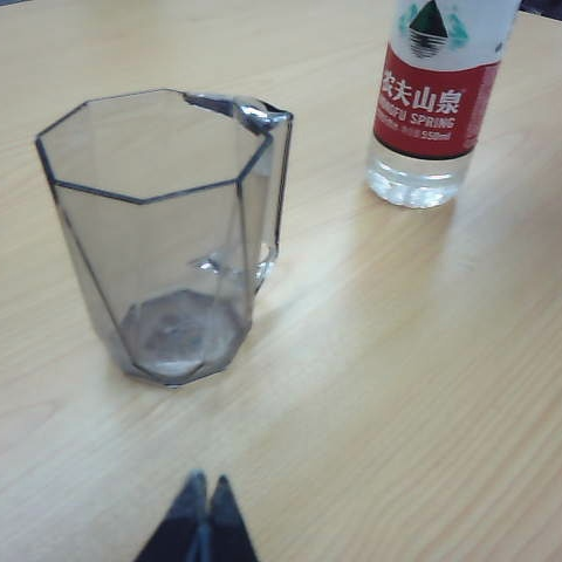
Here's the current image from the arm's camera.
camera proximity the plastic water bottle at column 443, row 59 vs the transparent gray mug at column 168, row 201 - The transparent gray mug
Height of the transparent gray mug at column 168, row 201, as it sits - 4.1 inches
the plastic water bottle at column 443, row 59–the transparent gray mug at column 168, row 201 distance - 7.7 inches
